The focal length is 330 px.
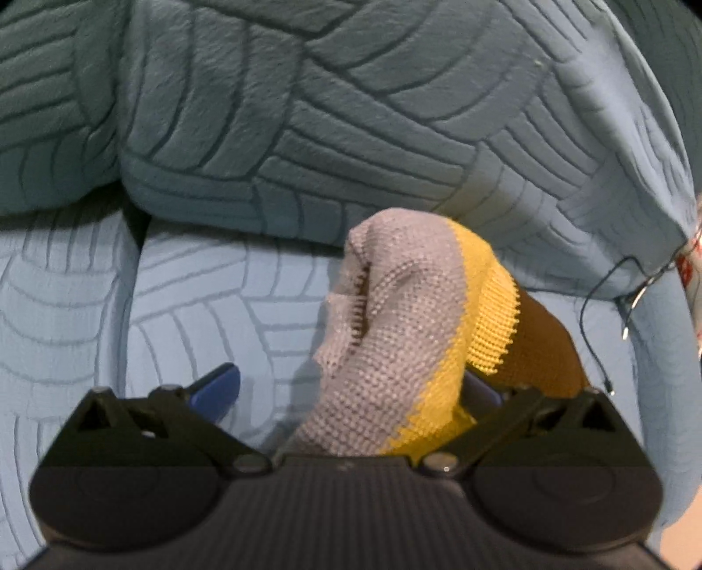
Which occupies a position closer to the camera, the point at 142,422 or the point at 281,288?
the point at 142,422

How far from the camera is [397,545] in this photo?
0.041 metres

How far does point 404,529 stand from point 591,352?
0.371 meters

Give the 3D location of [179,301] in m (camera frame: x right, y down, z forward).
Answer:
(-0.109, 0.005, 0.188)

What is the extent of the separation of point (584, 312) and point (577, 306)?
1.7 cm

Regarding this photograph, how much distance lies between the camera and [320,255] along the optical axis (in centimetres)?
23.4

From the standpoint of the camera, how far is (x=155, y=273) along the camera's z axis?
18.7 cm

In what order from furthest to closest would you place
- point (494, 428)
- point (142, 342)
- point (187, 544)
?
point (142, 342), point (494, 428), point (187, 544)

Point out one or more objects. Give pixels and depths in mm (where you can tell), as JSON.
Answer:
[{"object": "thin black cable", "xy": [581, 321]}, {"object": "light blue quilted sofa seat", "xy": [198, 308], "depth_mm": 190}, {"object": "blue quilted back cushion", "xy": [351, 108]}]

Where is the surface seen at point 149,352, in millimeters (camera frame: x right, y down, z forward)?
(-122, 36, 169)

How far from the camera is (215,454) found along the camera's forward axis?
63mm

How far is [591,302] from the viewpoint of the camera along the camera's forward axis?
1.112ft

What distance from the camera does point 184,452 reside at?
5.9 cm

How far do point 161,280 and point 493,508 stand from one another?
21.2 cm

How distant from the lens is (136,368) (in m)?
0.163

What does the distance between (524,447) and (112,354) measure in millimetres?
214

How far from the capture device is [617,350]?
1.103ft

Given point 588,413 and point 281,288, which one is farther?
point 281,288
